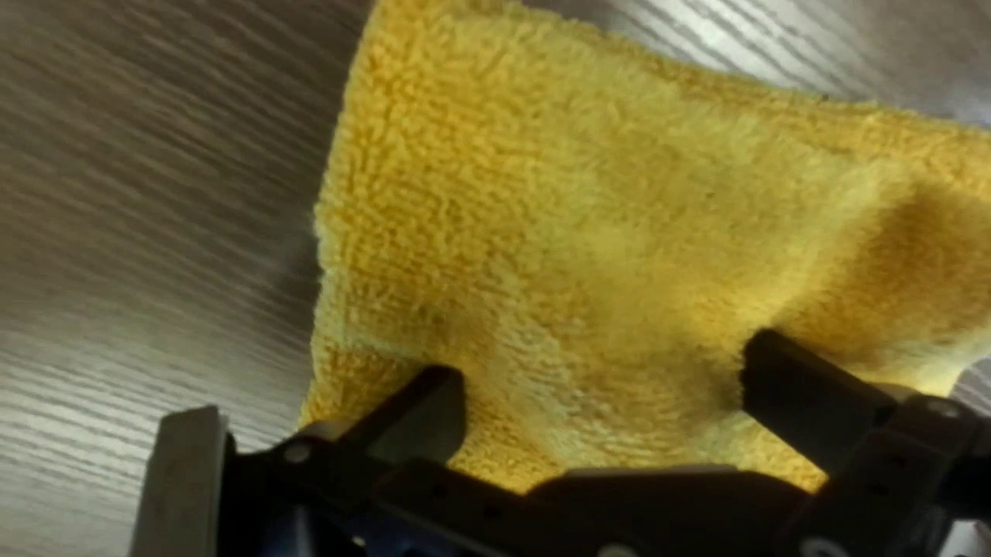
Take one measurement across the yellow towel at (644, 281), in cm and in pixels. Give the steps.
Actual size: about 15.7 cm
Edges: (322, 192), (960, 369)
Size in the image = sqrt((960 - 322)^2 + (369 - 192)^2) = 662 px
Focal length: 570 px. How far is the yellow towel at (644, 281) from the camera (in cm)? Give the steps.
Depth = focal length * actual size / size in the image = 570 * 15.7 / 662 = 13.5 cm
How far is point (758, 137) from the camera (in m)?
0.123
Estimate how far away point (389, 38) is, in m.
0.109
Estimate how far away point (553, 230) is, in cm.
12.5
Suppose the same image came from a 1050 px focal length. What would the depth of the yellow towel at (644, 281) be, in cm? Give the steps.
Depth = focal length * actual size / size in the image = 1050 * 15.7 / 662 = 24.9 cm
